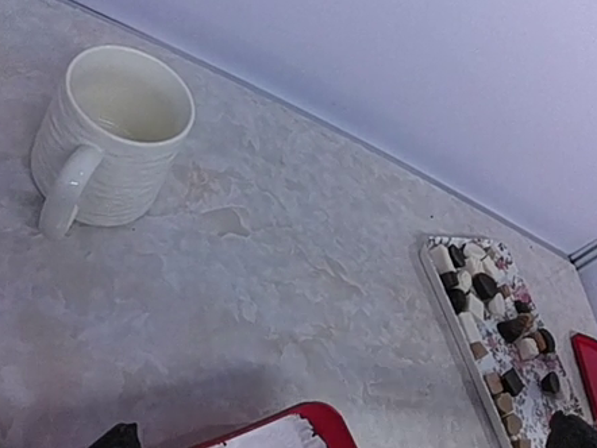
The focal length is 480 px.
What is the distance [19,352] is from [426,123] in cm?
54.0

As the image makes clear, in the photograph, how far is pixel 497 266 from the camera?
634 mm

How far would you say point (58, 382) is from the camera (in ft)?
0.796

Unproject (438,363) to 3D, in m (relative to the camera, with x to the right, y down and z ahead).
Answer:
(0.137, 0.140, 0.447)

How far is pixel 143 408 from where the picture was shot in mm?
266

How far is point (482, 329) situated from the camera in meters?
0.519

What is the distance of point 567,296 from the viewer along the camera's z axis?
2.503 feet

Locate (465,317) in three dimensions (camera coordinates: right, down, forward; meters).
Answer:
(0.179, 0.103, 0.489)

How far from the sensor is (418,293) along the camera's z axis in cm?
49.1

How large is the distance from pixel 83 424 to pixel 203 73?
365 mm

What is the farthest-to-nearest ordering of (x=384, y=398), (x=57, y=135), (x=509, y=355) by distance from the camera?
(x=509, y=355)
(x=384, y=398)
(x=57, y=135)

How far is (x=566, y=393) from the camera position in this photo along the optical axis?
53.3 centimetres

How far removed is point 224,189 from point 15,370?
0.768 feet

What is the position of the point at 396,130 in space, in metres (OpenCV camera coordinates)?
(0.129, -0.125, 0.617)

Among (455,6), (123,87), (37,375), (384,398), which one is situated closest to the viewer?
(37,375)

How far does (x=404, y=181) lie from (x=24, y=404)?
50.5 centimetres

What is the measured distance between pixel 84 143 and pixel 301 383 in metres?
0.226

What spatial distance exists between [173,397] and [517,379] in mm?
387

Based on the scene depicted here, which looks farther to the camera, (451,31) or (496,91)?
(496,91)

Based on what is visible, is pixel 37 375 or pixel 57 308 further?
pixel 57 308

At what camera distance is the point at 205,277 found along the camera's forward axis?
0.349 metres

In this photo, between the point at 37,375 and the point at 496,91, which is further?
the point at 496,91

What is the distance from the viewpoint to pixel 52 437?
0.222 metres
